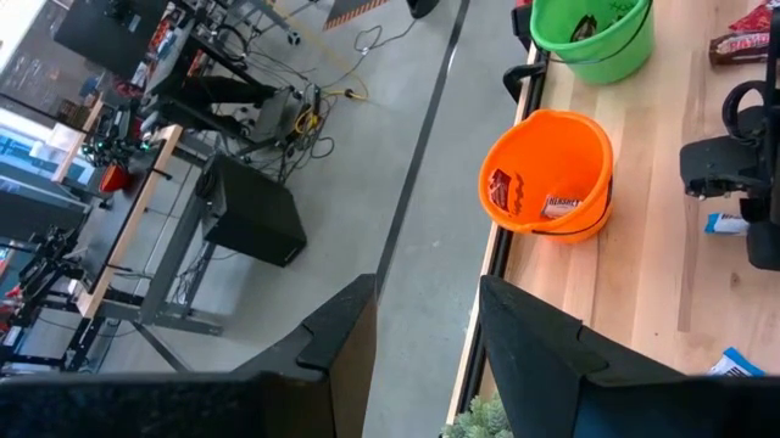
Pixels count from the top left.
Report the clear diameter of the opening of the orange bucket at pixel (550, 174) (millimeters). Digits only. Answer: 155
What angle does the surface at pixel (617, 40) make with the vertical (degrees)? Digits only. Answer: 10
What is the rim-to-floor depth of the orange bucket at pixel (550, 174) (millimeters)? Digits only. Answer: 123
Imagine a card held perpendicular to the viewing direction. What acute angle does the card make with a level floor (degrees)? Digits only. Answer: 48
